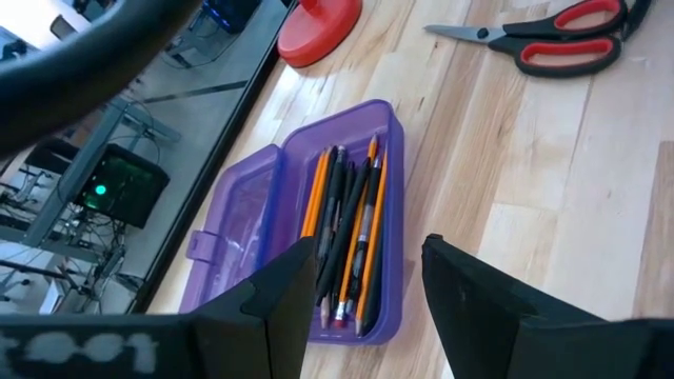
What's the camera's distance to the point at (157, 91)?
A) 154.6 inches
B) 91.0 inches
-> A
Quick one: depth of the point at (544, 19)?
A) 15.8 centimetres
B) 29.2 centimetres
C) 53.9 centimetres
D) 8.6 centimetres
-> B
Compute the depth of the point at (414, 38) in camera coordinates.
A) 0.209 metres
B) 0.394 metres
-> B
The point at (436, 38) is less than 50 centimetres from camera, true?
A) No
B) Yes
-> B
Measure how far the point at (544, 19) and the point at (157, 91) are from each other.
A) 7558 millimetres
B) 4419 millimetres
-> B
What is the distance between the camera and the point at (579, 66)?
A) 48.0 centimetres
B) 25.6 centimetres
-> B
